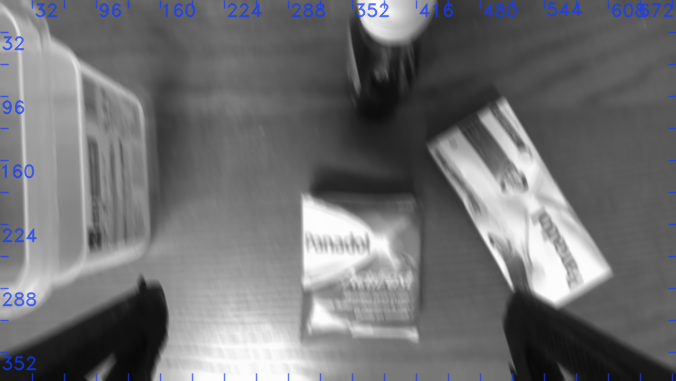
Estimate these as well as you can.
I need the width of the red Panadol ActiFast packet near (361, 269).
67 mm
